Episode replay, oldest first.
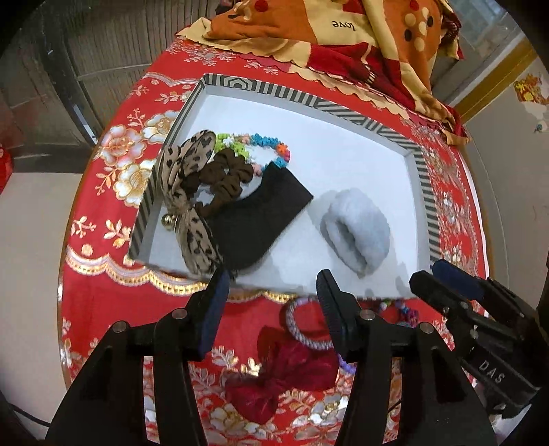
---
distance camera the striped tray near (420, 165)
around 252mm
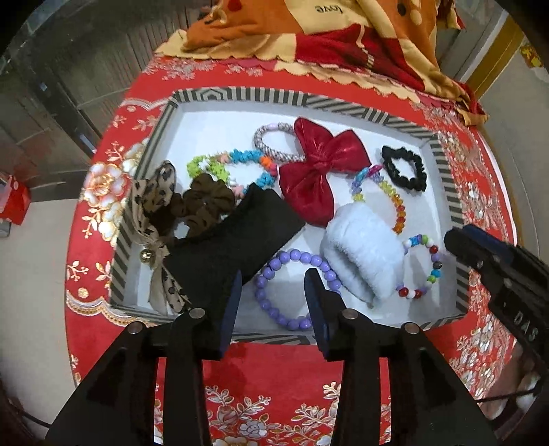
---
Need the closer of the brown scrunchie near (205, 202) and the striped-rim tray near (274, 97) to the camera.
the brown scrunchie
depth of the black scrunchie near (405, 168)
around 213mm
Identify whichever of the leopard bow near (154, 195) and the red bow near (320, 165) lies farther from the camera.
the red bow
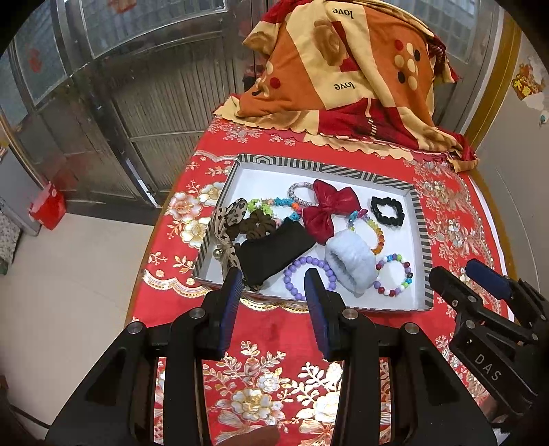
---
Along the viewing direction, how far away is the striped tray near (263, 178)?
around 368mm
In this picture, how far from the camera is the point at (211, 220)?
around 283mm
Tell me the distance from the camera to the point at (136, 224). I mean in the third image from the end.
around 140mm
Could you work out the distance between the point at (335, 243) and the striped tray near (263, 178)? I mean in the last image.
around 182mm
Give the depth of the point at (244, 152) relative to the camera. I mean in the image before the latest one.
around 193mm
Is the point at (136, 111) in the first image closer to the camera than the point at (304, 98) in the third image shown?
yes
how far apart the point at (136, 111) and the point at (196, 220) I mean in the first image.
around 176mm
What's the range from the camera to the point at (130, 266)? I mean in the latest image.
around 1122mm
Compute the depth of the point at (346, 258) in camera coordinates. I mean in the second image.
around 152mm
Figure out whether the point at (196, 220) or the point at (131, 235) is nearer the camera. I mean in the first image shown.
the point at (131, 235)
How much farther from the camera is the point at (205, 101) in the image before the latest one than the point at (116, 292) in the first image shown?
50mm
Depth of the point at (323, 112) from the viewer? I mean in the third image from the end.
around 245mm
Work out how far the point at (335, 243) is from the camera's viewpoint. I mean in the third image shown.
around 252mm
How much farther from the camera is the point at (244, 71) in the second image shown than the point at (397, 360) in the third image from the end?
61mm
